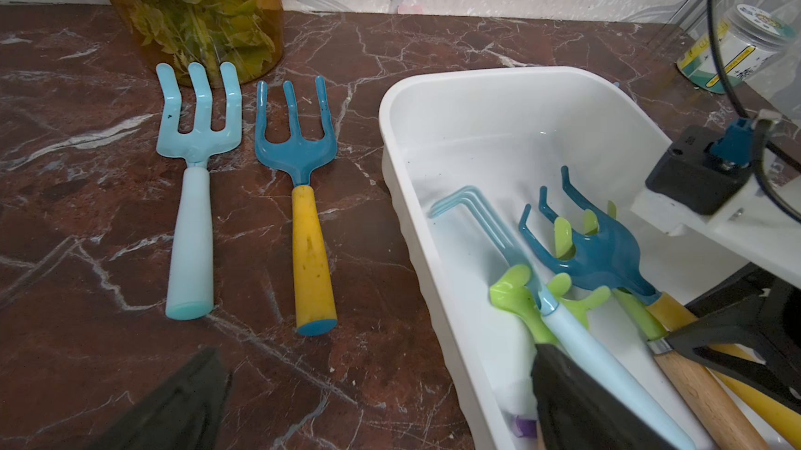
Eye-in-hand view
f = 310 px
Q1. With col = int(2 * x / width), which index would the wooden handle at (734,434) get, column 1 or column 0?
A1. column 1

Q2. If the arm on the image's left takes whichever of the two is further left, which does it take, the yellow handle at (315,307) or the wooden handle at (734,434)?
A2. the yellow handle

